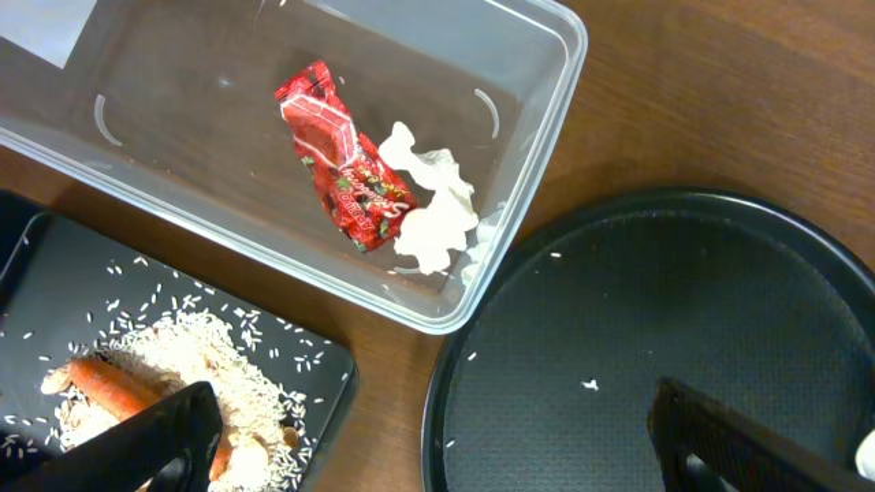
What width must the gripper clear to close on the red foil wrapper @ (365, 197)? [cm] 4.6
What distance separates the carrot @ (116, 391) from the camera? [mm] 289
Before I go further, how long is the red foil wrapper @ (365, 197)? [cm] 12.9
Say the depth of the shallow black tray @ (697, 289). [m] 0.326
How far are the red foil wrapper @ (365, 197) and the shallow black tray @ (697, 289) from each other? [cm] 25.2
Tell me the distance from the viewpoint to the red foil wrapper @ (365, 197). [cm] 31.2
